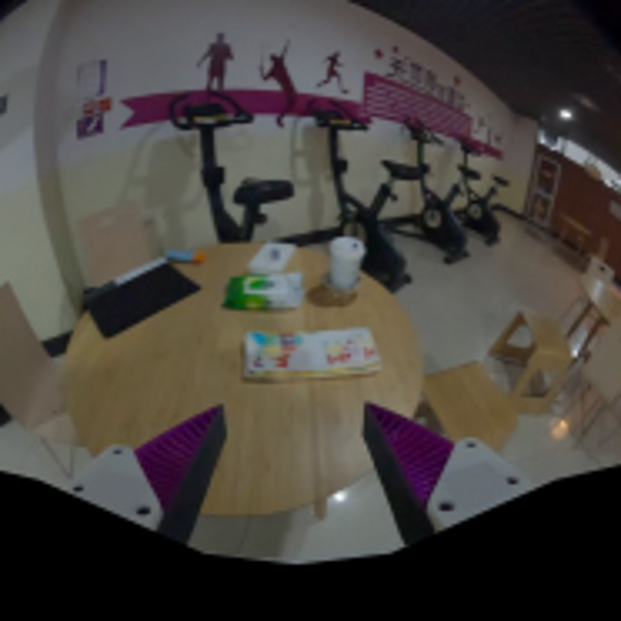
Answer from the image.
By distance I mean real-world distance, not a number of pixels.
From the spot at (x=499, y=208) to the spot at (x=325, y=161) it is 5.92 m.
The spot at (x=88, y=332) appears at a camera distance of 0.60 m.
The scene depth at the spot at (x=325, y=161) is 2.56 m.
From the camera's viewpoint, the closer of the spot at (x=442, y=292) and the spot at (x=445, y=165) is the spot at (x=442, y=292).
